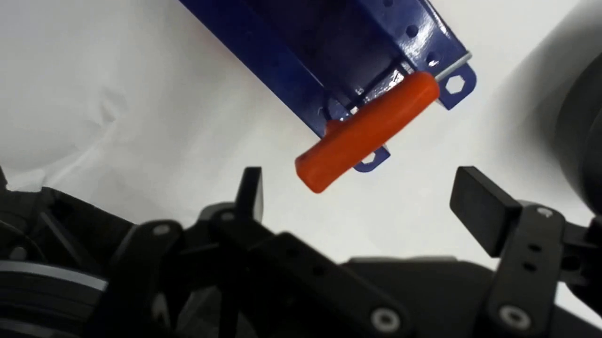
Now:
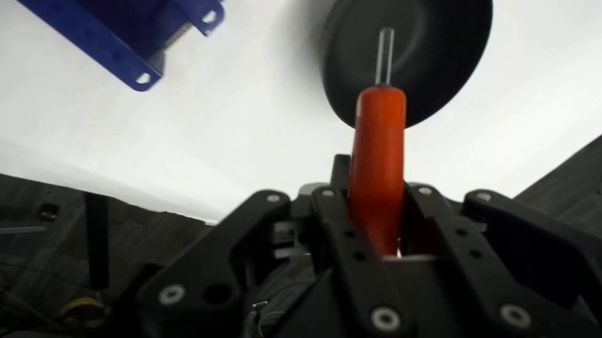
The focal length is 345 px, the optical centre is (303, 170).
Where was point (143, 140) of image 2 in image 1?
[328, 222]
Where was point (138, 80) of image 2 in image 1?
[363, 160]
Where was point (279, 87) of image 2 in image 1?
[489, 165]
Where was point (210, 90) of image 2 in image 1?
[408, 169]
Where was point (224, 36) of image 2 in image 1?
[432, 110]
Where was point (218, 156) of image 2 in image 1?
[405, 243]
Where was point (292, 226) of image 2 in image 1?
moved
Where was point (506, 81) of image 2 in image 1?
out of view
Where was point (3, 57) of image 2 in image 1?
[222, 141]
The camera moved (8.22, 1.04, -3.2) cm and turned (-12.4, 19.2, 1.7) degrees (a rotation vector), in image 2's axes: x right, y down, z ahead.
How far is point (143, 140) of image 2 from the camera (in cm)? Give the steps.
Same point in image 1: (328, 222)
Lens distortion: small
Without the rotation = (328, 222) rotated by (12.4, -19.2, -1.7) degrees = (211, 148)
Parallax in x = 211 − 143 = 68 px
Pixels from centre = 211 − 303 = -92 px
Depth = (focal length × move right − pixels from centre × move ahead) / parallax = (345 × 8.22 − (-92) × (-3.2)) / 68 = (2835.9 − 294.4) / 68 = 2541.5 / 68 = 37.4 cm
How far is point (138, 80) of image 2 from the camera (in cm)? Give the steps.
Same point in image 1: (363, 160)
Lens distortion: small
Without the rotation = (363, 160) rotated by (12.4, -19.2, -1.7) degrees = (244, 83)
Parallax in x = 244 − 138 = 106 px
Pixels from centre = 244 − 303 = -59 px
Depth = (focal length × move right − pixels from centre × move ahead) / parallax = (345 × 8.22 − (-59) × (-3.2)) / 106 = (2835.9 − 188.8) / 106 = 2647.1 / 106 = 25.0 cm
